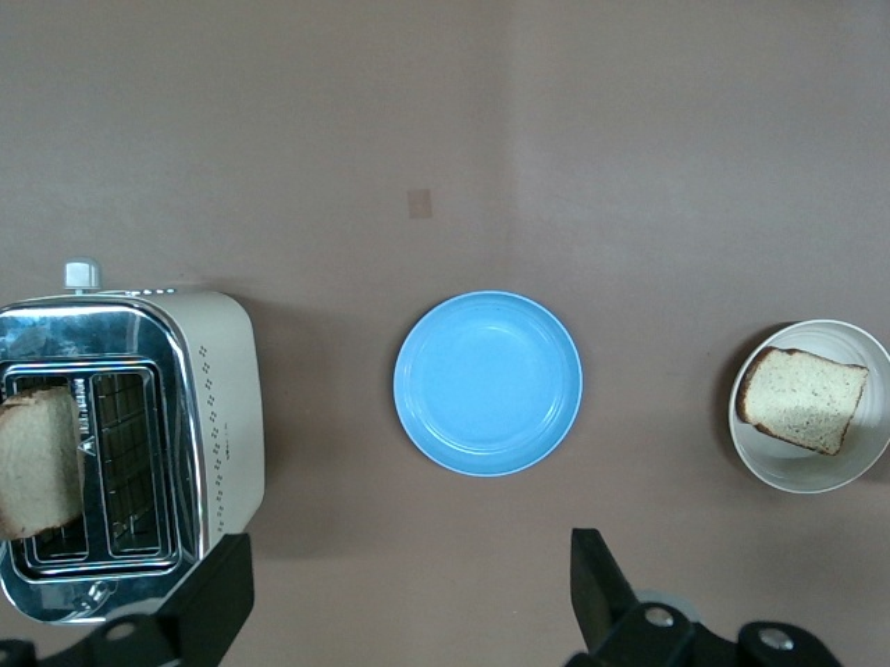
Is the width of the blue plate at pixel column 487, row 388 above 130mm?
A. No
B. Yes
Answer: B
